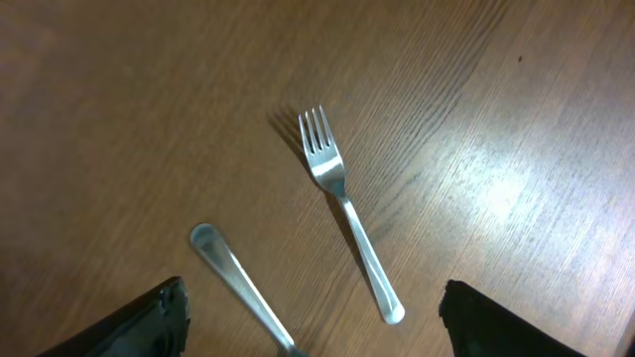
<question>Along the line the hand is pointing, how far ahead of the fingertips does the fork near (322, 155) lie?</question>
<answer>The remaining forward travel before the fingers are even with the fork near (322, 155) is 16 centimeters.</answer>
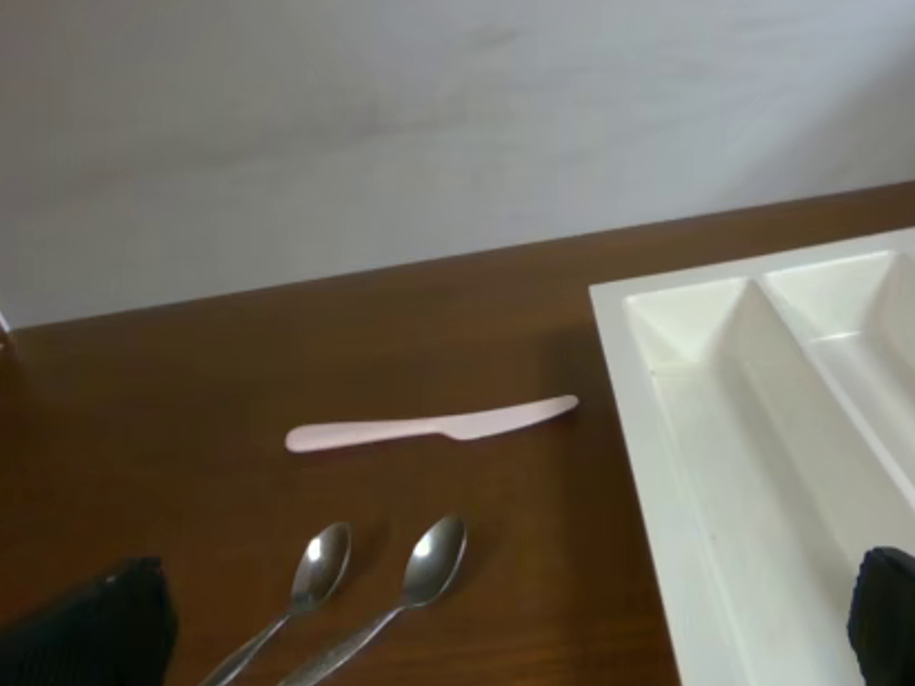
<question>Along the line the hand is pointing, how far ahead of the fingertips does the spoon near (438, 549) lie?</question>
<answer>The remaining forward travel before the fingers are even with the spoon near (438, 549) is 17 centimeters.</answer>
